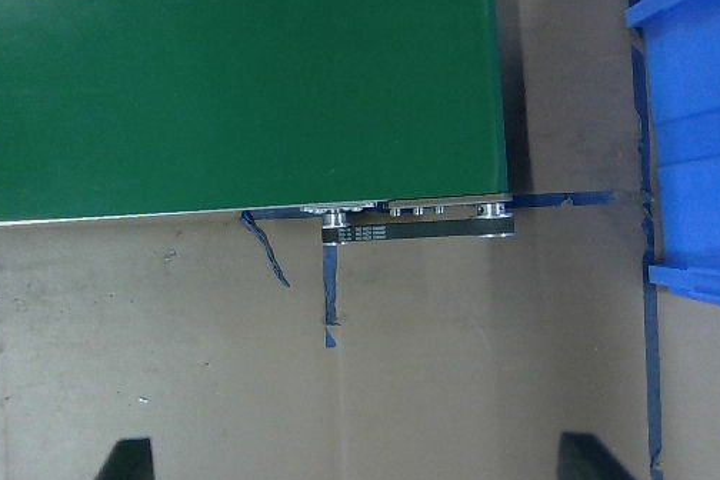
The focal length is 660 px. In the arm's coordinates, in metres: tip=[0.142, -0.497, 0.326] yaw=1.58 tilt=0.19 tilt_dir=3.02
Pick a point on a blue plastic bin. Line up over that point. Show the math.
Blue plastic bin: pixel (695, 12)
Spot straight below the gripper: (312, 323)
Error right in the picture ≈ 0.248 m
Error up in the picture ≈ 0.199 m
Picture right, in the arm's axes = (cos(yaw), sin(yaw)) = (cos(1.58), sin(1.58)) = (-0.009, 1.000)
Picture up, in the arm's axes = (-sin(yaw), cos(yaw)) = (-1.000, -0.009)
Move = error right · picture right + error up · picture up = 0.248 · (-0.009, 1.000) + 0.199 · (-1.000, -0.009) = (-0.201, 0.246) m
Goal = tip + move = (0.142, -0.497) + (-0.201, 0.246) = (-0.059, -0.251) m
Distance to move = √((-0.201)² + 0.246²) = 0.318 m
Lined up to begin with (within 0.02 m)? 0.318 ≥ 0.02, so no
